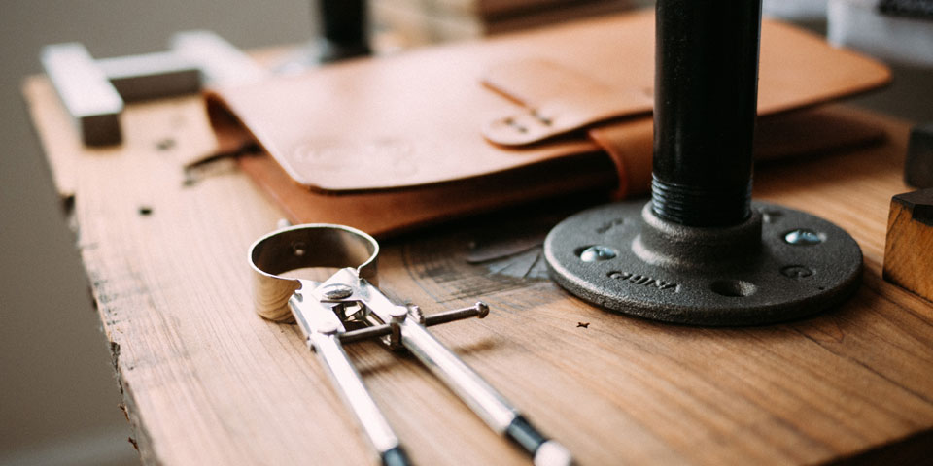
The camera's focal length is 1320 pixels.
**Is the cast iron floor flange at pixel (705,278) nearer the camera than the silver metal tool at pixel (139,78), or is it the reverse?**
cast iron floor flange

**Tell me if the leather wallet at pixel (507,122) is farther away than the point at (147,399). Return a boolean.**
true

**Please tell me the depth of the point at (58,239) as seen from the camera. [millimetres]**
797

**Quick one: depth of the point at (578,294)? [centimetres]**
36.8

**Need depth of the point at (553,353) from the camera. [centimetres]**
34.7

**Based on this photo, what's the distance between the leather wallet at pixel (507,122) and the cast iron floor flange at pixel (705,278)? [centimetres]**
10.1

